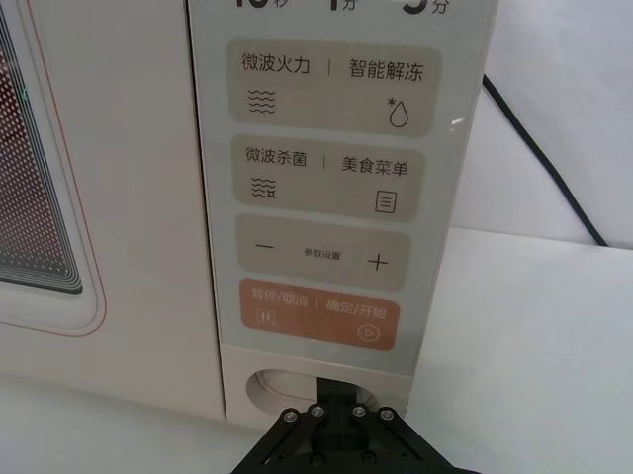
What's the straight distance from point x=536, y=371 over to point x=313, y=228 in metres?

0.203 m

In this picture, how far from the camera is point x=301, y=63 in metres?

0.111 m

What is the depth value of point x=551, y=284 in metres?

0.332 m

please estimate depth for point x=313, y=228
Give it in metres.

0.133 m

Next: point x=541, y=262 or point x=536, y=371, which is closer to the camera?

point x=536, y=371

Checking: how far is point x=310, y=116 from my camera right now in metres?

0.117 m

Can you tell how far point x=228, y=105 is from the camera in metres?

0.121 m

